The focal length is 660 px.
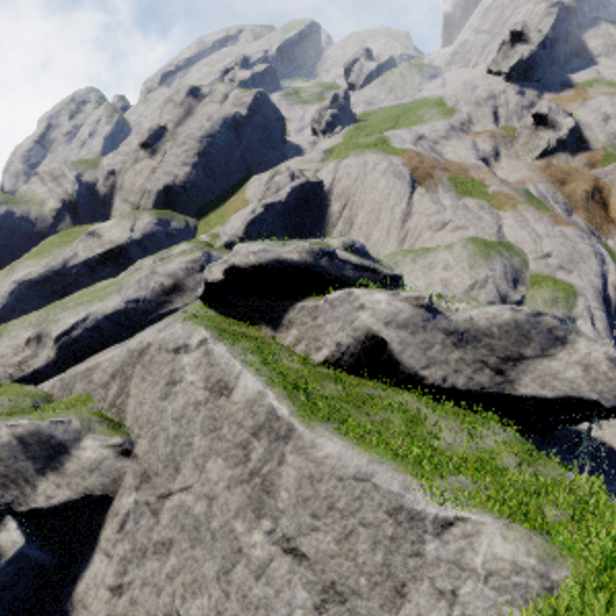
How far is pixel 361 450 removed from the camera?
75.9ft

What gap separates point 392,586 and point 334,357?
11.9m

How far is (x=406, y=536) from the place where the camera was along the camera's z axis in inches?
818

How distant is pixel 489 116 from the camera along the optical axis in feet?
264

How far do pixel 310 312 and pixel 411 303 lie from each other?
15.1ft

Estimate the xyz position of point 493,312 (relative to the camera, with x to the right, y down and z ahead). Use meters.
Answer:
(7.96, -0.11, 32.43)

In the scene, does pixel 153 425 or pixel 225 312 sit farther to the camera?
pixel 225 312

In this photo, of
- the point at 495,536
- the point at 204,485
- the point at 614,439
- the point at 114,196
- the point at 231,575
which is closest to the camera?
the point at 495,536

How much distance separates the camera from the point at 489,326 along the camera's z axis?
32242 mm

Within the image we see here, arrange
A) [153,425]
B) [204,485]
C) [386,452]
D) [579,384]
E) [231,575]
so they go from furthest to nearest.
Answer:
[579,384] > [153,425] > [204,485] > [231,575] > [386,452]

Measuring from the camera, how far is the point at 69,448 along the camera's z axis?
1185 inches

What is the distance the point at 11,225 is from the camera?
209ft

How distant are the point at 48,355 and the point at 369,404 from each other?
2214 centimetres

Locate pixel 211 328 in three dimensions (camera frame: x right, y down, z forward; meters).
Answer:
(-4.62, 0.86, 30.75)

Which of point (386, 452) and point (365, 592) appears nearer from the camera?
point (365, 592)

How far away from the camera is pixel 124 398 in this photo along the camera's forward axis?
32.4m

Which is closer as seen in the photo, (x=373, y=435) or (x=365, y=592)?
(x=365, y=592)

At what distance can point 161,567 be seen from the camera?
27.2 meters

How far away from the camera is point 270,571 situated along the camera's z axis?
23095 millimetres

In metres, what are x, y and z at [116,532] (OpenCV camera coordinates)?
(-8.62, 9.74, 29.85)

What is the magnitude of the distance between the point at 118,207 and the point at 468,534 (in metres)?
59.4

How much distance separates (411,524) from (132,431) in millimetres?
15151

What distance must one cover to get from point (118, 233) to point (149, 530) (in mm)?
39055
